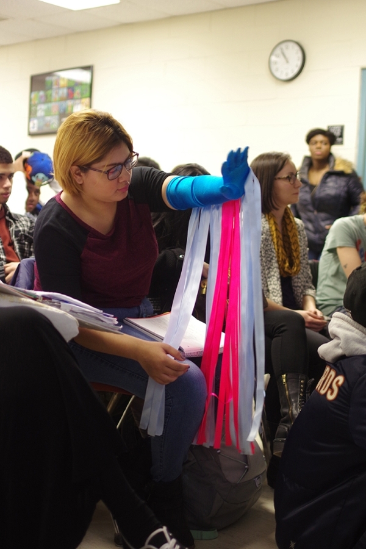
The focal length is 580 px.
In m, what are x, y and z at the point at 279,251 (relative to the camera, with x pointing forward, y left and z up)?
(2.44, -0.41, 0.10)

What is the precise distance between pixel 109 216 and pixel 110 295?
0.74 feet

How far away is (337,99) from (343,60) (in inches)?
12.0

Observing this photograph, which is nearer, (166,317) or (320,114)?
(166,317)

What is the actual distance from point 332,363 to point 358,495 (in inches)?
12.2

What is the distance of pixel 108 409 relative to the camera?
71.1 inches

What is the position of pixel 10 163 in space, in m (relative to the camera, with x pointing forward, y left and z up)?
(2.43, 0.72, 0.46)

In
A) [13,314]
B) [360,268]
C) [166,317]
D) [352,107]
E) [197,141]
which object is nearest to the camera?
[13,314]

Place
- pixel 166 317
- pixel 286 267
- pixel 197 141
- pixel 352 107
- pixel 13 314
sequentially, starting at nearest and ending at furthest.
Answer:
pixel 13 314 → pixel 166 317 → pixel 286 267 → pixel 352 107 → pixel 197 141

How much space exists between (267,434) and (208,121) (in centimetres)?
399

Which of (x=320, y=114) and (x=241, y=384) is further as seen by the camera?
(x=320, y=114)

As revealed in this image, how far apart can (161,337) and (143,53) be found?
5.03 m

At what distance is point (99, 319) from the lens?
1255 mm

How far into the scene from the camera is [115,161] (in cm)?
156

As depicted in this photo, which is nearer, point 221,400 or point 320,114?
point 221,400

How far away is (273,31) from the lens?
5059 mm

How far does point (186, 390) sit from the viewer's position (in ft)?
4.85

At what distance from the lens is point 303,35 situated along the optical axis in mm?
4902

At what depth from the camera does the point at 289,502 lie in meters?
1.46

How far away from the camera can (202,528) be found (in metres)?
1.61

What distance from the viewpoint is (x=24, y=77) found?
6.93 metres

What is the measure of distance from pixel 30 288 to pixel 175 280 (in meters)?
0.51

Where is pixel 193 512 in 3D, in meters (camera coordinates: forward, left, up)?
(1.60, -0.03, -0.65)
